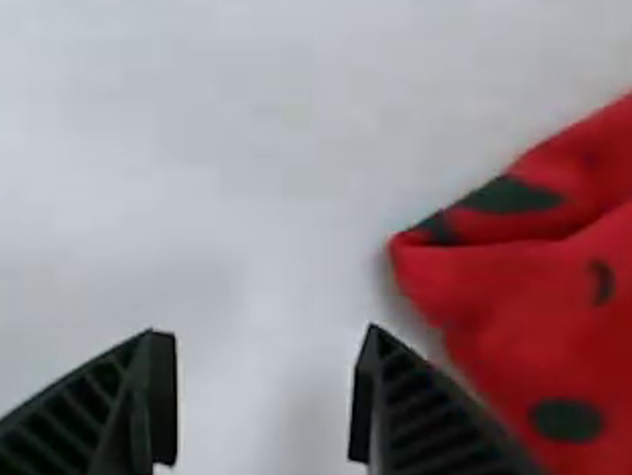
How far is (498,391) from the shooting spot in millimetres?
163

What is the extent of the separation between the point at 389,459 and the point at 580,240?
65 millimetres

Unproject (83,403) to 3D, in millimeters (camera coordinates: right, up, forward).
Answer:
(-29, -21, 112)

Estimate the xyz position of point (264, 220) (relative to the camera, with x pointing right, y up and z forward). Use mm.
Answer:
(-9, 3, 155)

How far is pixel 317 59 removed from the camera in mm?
144

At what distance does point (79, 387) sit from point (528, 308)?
78mm

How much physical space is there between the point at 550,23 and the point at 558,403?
65mm

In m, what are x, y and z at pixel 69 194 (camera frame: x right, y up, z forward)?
(-0.041, 0.007, 0.151)

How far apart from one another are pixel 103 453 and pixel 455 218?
0.075 meters

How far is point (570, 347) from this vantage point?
15.9 centimetres

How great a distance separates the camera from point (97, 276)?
6.17 inches

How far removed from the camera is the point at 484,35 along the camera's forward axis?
14.1 centimetres

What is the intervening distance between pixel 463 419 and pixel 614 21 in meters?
0.069

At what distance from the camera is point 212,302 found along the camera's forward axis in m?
0.160

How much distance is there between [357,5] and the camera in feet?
0.461

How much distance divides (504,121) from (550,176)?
0.038 feet

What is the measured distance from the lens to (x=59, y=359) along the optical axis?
161mm

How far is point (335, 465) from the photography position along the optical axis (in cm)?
17.0
